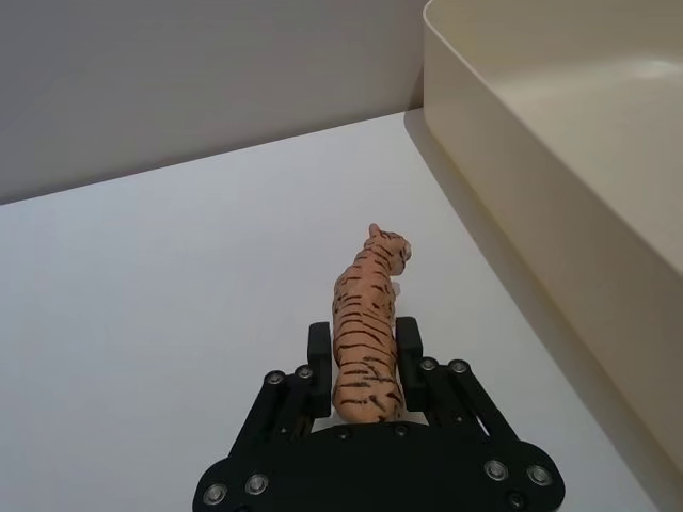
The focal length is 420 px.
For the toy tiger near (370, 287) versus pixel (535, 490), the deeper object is the toy tiger near (370, 287).
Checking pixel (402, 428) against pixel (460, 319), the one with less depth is pixel (402, 428).
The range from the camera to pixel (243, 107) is 27.5 cm.
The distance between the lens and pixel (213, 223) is 24.3 cm.
